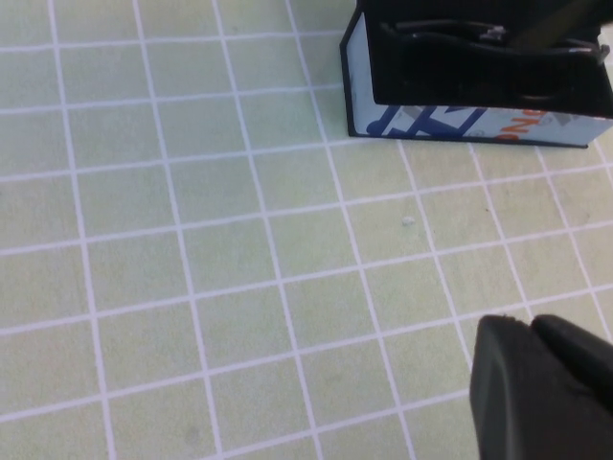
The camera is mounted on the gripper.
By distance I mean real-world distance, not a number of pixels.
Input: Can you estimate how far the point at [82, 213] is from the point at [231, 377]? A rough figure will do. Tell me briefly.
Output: Somewhere around 12 centimeters.
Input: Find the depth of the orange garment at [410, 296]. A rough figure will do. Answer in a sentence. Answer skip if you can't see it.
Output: skip
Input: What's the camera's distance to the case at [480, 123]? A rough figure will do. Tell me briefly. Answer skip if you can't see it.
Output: Maybe 35 centimeters.
